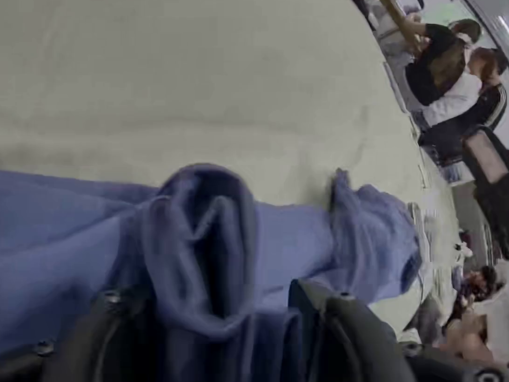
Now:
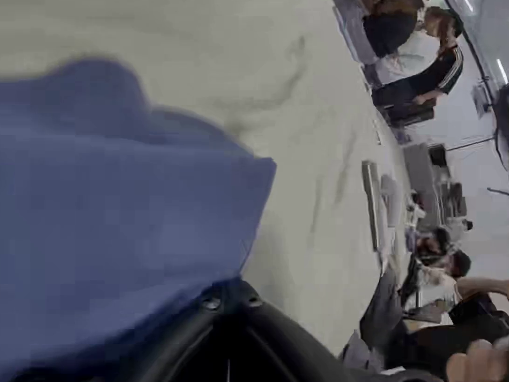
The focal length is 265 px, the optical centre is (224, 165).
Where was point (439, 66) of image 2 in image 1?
[483, 106]
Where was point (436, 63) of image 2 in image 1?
[480, 102]
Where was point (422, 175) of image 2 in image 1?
[470, 213]
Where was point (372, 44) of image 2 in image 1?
[418, 90]
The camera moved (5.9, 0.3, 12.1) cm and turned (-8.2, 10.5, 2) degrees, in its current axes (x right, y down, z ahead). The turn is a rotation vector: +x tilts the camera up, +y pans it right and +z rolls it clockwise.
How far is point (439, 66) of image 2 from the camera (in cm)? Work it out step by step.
Match in image 1: (483, 106)
Lens distortion: too large to triangulate
Estimated depth ≈ 160.6 cm
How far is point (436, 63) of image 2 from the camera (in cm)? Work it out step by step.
Match in image 1: (480, 102)
Lens distortion: too large to triangulate
Estimated depth ≈ 160.8 cm
